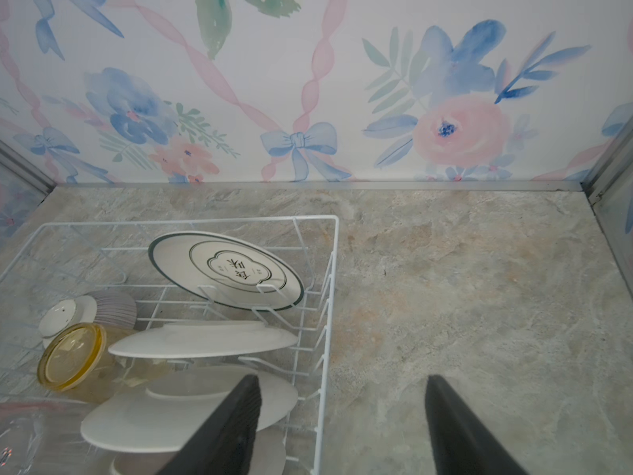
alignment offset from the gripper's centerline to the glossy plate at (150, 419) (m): 0.144 to the left, 0.119 down
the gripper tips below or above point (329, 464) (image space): above
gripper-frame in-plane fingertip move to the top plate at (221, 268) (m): 0.147 to the left, 0.094 down
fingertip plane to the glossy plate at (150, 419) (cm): 6.2
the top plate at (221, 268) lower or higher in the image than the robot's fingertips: higher
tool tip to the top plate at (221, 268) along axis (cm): 22.1
